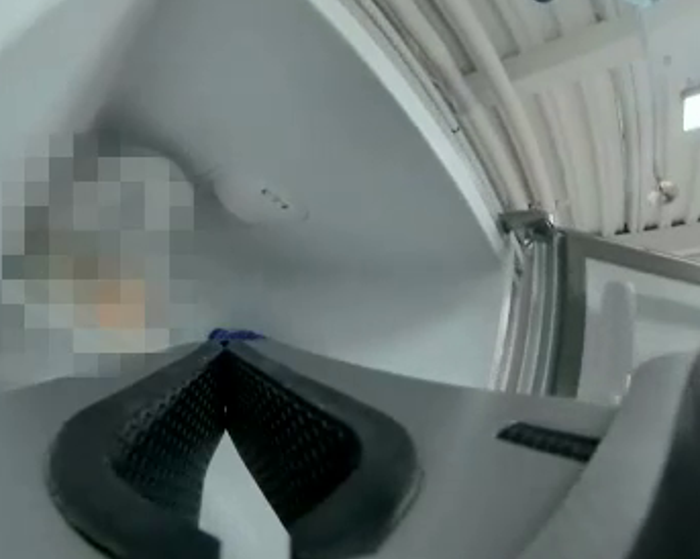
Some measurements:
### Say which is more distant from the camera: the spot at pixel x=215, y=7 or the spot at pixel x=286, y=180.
the spot at pixel x=286, y=180

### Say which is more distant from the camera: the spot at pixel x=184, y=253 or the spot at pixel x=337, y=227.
the spot at pixel x=184, y=253

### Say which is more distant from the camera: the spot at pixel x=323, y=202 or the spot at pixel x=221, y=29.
the spot at pixel x=323, y=202

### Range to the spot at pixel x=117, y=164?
221 mm

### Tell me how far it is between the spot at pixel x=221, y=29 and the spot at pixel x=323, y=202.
203 mm

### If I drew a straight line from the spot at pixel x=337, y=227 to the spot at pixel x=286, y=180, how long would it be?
93 mm

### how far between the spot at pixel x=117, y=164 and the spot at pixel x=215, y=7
186 mm

